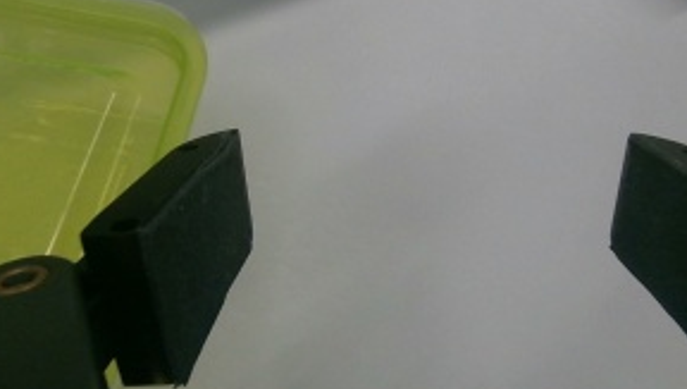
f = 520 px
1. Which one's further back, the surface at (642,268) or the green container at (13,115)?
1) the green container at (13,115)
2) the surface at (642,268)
1) the green container at (13,115)
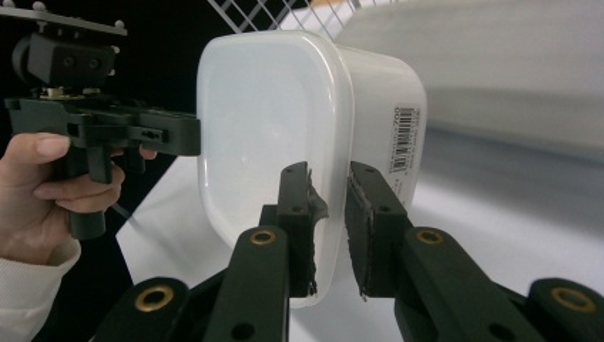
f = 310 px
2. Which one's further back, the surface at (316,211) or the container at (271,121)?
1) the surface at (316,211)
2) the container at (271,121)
2) the container at (271,121)
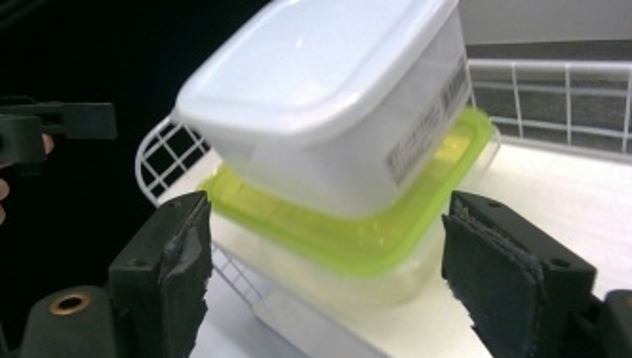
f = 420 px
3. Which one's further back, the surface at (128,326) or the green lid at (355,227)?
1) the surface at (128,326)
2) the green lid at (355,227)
2) the green lid at (355,227)
